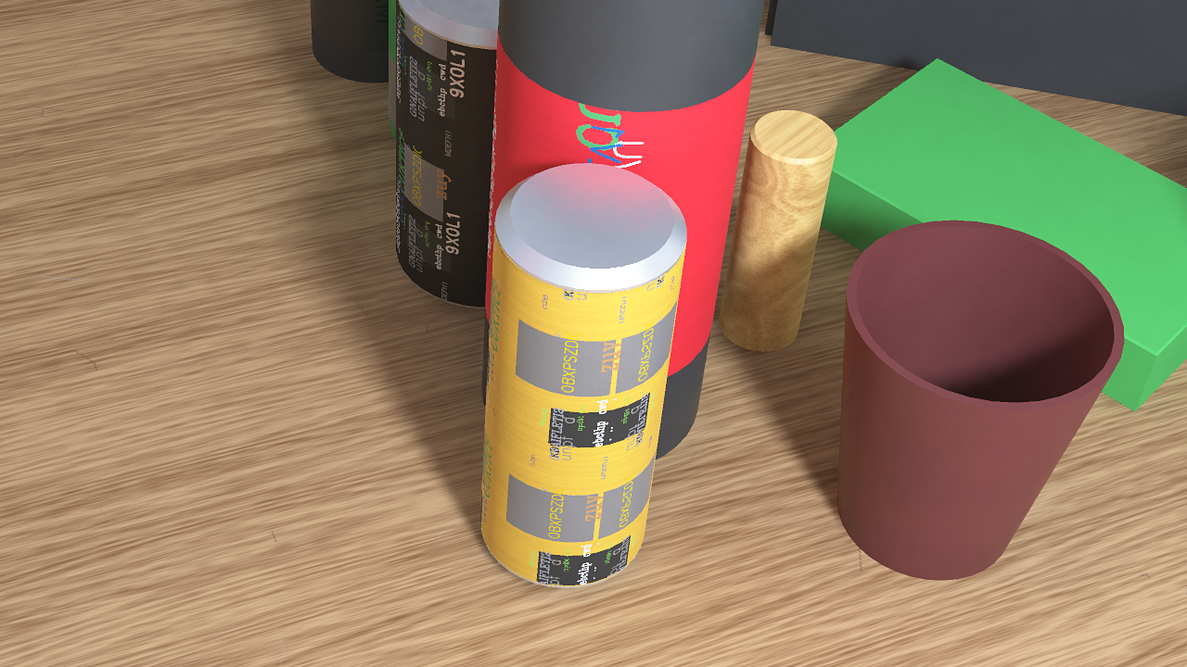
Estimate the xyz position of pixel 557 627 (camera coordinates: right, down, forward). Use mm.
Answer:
(-11, 91, 568)

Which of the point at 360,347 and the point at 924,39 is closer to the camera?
the point at 360,347

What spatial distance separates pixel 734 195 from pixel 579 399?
0.761ft

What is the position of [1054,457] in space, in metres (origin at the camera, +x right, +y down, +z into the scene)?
(0.139, 0.037, 0.554)

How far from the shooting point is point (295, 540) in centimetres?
58.5

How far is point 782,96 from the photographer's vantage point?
2.554ft

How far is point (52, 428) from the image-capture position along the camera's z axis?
61.2cm

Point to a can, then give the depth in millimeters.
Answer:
[577,370], 508 millimeters

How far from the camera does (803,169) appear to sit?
60.5 cm

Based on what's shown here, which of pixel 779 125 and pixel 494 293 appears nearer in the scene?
pixel 494 293

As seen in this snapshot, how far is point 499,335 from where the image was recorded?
1.702 feet

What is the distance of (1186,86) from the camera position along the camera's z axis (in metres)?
0.78

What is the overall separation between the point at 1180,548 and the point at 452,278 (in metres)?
0.27

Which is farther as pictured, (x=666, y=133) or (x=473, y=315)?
(x=473, y=315)

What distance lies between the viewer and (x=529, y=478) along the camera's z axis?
0.54 metres

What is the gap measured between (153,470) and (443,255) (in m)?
0.13

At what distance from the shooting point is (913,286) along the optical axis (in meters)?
0.59

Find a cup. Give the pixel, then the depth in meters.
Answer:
[971,338], 0.602 meters

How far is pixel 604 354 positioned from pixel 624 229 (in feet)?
0.11
